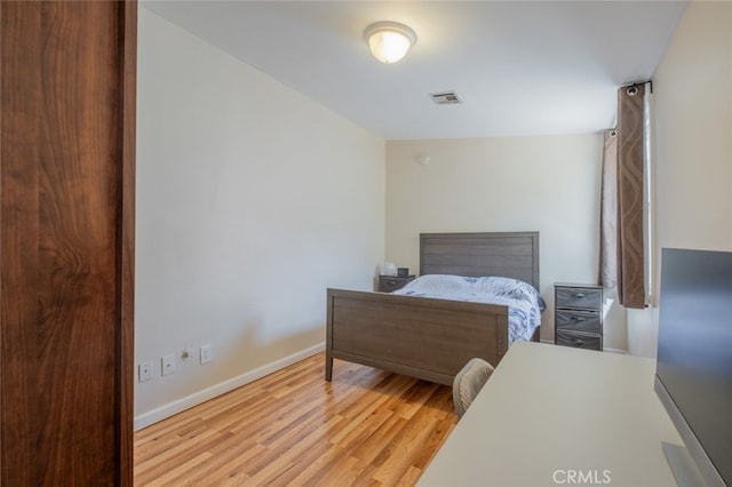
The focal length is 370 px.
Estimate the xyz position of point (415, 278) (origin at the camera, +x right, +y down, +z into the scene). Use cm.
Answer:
(61, 43, 459)

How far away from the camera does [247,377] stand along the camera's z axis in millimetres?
2910

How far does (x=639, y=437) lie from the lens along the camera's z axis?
98 cm

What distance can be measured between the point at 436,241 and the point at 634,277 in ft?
7.29

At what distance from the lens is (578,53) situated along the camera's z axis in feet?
8.06

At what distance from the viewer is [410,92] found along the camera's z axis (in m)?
3.20

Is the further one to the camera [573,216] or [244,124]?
[573,216]

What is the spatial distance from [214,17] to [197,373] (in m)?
2.27

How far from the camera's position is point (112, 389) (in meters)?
0.90

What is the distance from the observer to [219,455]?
197cm

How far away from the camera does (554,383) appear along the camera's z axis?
1.30 meters

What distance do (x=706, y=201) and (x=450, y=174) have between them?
121 inches

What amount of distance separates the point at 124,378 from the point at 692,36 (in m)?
2.76

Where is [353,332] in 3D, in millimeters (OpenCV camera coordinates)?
(-95, 702, 2963)

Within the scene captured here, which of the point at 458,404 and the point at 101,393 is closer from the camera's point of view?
the point at 101,393

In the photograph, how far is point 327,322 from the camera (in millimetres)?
3096

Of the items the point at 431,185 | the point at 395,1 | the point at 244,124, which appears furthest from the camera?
the point at 431,185

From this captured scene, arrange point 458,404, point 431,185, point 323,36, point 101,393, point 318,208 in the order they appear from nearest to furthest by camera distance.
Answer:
point 101,393
point 458,404
point 323,36
point 318,208
point 431,185

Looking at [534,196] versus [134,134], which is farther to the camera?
[534,196]

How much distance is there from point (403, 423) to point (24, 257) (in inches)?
83.2

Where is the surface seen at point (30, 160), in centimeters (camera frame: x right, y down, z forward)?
(-67, -17, 75)

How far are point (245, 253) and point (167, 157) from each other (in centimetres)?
89

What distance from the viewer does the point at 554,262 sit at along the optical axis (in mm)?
4160
